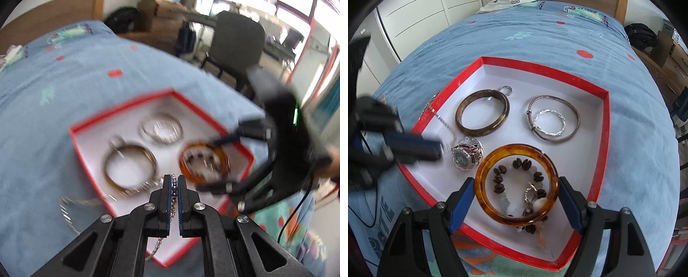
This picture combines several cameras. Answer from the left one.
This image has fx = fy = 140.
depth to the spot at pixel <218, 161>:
21 cm.
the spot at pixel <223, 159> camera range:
21 cm.
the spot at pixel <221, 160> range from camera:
21 cm.
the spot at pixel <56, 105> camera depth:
23 cm.
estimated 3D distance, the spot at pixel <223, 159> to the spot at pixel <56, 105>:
35 cm.
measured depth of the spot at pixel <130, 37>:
112 cm.
